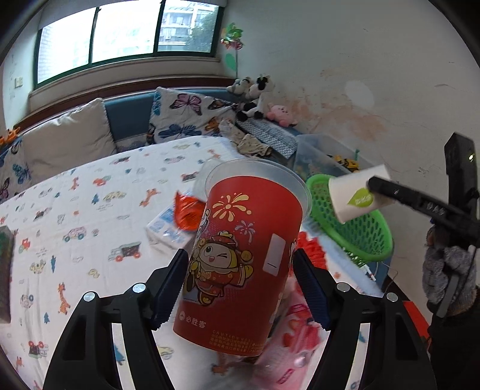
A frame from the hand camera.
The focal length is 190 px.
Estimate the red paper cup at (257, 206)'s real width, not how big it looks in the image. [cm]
6 cm.
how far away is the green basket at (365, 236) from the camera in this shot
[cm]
44 cm.
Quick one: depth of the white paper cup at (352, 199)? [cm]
20 cm.
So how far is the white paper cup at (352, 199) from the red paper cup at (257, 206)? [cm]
16 cm.
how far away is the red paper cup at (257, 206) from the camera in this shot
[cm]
11 cm.
